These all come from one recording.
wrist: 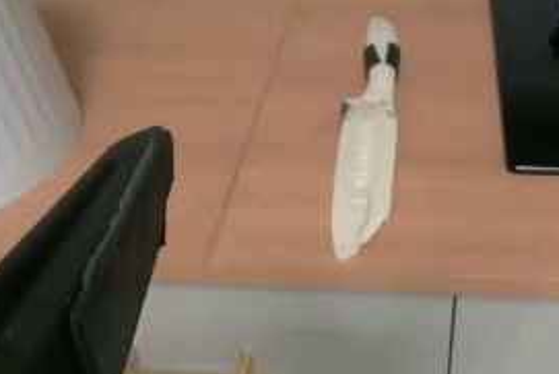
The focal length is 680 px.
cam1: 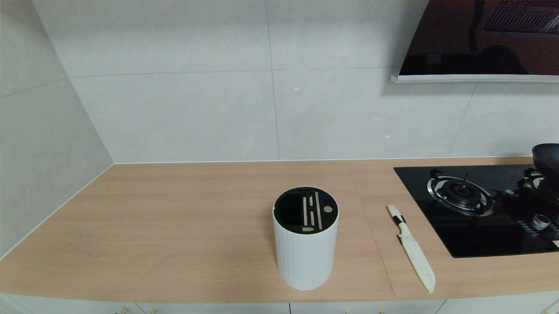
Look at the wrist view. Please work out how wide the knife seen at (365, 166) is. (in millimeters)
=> Approximately 43 mm
